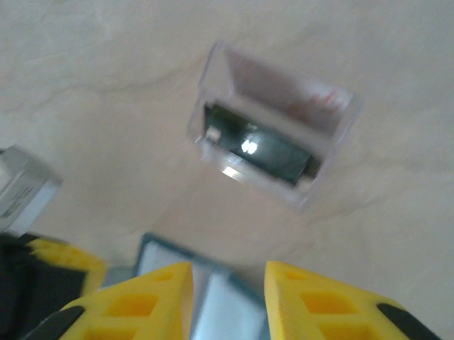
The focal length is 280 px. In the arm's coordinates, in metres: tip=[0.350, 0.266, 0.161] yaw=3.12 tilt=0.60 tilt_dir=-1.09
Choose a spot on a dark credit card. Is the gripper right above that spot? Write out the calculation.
Dark credit card: at (269, 151)
Going straight down, the gripper lands at: (283, 223)
Offset right in the picture ≈ -0.002 m
Offset up in the picture ≈ 0.054 m
Picture right, in the arm's axes = (cos(yaw), sin(yaw)) = (cos(3.12), sin(3.12)) = (-1.000, 0.022)
Picture up, in the arm's axes = (-sin(yaw), cos(yaw)) = (-0.022, -1.000)
Move = offset right · picture right + offset up · picture up = -0.002 · (-1.000, 0.022) + 0.054 · (-0.022, -1.000) = (0.001, -0.054) m
New position = tip + move = (0.350, 0.266) + (0.001, -0.054) = (0.351, 0.212) m
Length of the move = √(0.001² + (-0.054)²) = 0.054 m
Lined up (within 0.02 m)? 0.054 ≥ 0.02, so no
